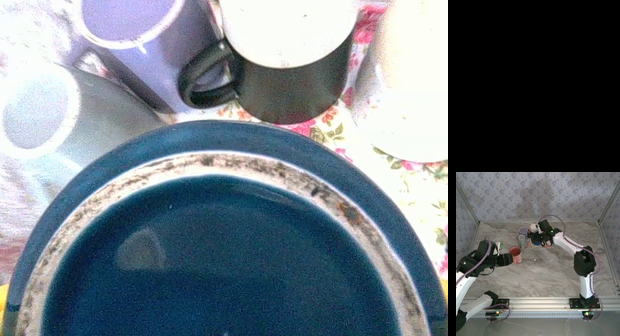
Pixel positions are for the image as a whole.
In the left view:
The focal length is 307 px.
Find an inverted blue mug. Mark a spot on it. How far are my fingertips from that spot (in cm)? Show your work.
Where the fingertips would meet: pixel (220, 282), depth: about 9.3 cm
Inverted blue mug: pixel (224, 246), depth: about 6.7 cm
Ahead = object depth - fingertip depth = 6.7 - 9.3 = -2.6 cm
Right of the fingertips: about 0.1 cm
Down from the fingertips: about -1.8 cm
Straight-line distance = sqrt(ahead^2 + right^2 + down^2) = sqrt((-2.6)^2 + 0.1^2 + (-1.8)^2) = 3.2 cm
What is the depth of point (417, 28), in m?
0.13
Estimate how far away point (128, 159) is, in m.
0.06
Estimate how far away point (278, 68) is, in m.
0.17
